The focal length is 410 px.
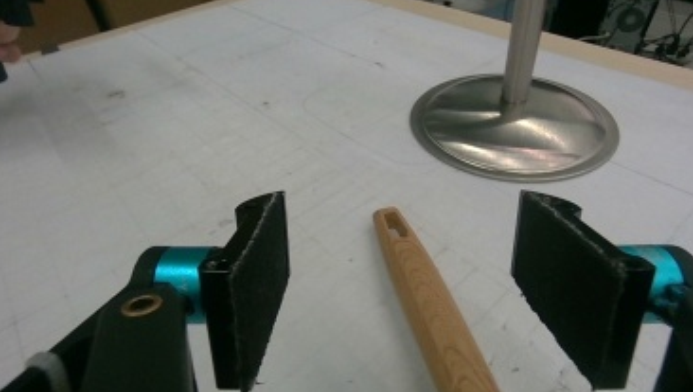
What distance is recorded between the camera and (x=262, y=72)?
1.347ft

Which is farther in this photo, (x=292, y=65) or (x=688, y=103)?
(x=292, y=65)

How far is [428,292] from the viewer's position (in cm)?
17.7

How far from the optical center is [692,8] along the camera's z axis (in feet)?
6.904

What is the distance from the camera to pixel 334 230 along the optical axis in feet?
0.780

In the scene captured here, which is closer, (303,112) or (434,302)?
(434,302)

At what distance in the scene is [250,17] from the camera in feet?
1.777

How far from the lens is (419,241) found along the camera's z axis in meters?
0.207

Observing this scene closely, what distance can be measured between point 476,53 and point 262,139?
0.748 ft

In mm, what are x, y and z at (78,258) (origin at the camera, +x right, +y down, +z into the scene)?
(-155, 36, 240)

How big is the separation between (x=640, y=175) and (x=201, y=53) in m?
0.428

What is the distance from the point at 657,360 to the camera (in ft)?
0.530

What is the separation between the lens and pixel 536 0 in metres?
0.251

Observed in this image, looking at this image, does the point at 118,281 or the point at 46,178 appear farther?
the point at 46,178

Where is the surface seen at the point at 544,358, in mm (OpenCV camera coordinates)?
(84, 69, 168)

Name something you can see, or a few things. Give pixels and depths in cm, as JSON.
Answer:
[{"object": "stand", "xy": [512, 124], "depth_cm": 28.4}]

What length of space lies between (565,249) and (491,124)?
22.5 centimetres

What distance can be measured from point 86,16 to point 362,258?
1875mm
